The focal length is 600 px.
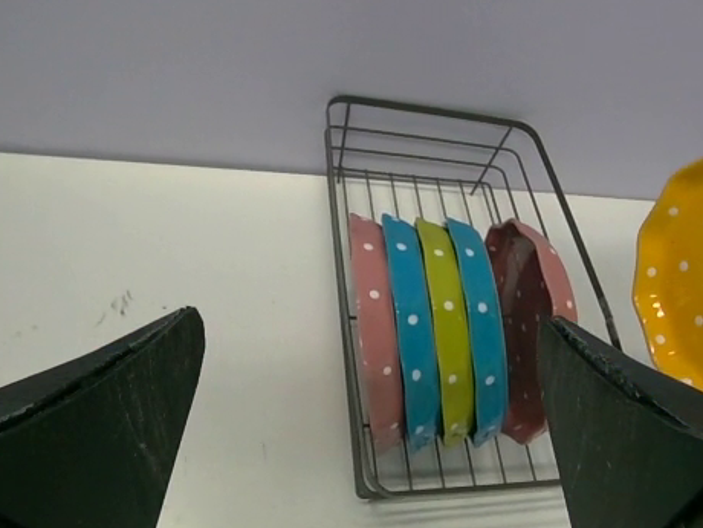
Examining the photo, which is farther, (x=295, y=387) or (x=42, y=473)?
(x=295, y=387)

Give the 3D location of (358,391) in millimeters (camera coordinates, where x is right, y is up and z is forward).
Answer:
(7, -118, 562)

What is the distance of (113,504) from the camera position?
0.354 feet

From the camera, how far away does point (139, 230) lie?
611mm

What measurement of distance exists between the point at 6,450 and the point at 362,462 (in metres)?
0.476

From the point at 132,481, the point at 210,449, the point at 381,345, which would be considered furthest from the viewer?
the point at 210,449

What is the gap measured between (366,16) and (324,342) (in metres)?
0.308

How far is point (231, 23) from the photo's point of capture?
52.7cm

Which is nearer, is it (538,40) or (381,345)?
(381,345)

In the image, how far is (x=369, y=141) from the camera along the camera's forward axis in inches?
26.55

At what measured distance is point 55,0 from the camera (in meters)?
0.494

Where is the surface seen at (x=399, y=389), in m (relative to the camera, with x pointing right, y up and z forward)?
(0.034, -0.087, 0.416)

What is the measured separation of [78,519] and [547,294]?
1.341 feet

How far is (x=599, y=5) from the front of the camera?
21.67 inches

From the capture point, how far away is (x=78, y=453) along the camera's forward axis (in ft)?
0.316

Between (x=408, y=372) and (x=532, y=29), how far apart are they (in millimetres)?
367

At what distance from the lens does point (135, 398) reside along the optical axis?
4.55 inches

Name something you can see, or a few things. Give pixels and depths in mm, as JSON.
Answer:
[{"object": "pink plate", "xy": [373, 338], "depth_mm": 407}, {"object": "teal plate", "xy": [407, 338], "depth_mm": 411}, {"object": "yellow-green plate", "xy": [445, 332], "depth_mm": 422}]
